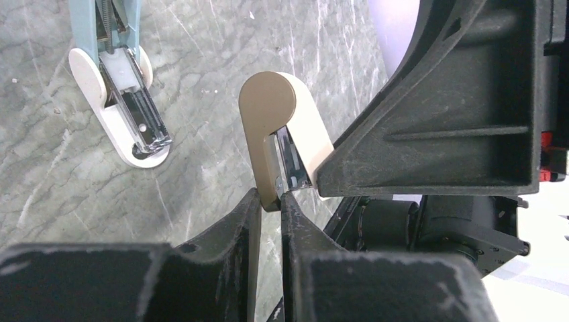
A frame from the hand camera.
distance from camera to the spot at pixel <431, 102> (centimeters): 11.5
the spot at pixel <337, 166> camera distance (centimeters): 12.4
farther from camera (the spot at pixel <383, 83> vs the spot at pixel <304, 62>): spot at pixel <383, 83>
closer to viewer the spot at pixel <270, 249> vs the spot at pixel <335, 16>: spot at pixel <270, 249>
